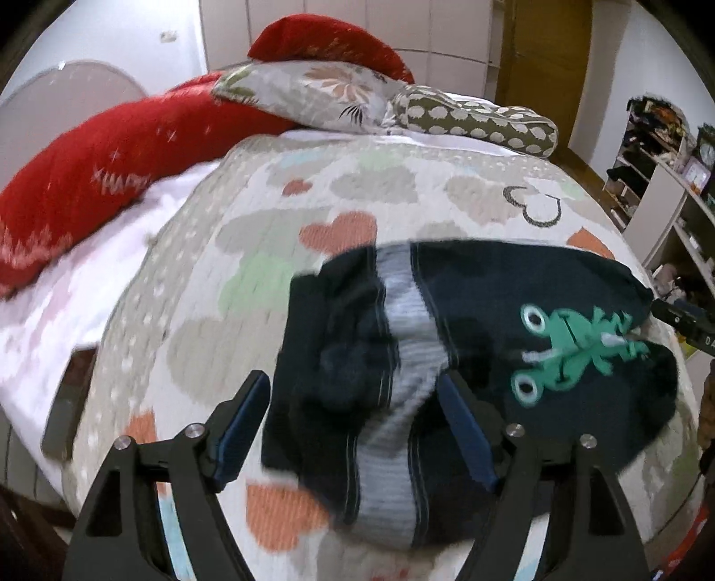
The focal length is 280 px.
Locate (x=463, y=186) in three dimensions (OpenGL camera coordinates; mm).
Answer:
(168, 177, -377)

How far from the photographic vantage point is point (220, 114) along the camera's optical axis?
44.3cm

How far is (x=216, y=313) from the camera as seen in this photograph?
24.8 cm

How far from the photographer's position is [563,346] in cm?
19.4

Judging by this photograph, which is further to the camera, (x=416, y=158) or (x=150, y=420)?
(x=416, y=158)

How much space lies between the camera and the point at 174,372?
0.208 meters

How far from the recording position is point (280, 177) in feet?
1.323

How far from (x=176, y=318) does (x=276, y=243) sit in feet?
0.469

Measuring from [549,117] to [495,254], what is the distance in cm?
287.7

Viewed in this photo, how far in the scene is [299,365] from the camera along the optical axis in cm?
18.6

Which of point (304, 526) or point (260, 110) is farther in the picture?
point (260, 110)

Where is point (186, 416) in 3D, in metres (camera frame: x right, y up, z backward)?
(-0.141, -0.097, -0.184)

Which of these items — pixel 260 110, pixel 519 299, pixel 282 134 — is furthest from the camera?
pixel 282 134

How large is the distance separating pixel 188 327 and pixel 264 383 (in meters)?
0.187

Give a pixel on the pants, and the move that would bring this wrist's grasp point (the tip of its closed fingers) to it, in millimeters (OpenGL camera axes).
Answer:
(492, 313), offset (120, 23, -87)

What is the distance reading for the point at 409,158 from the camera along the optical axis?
1.434ft

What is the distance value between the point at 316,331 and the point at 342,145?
0.423m

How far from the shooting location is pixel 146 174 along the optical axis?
405mm
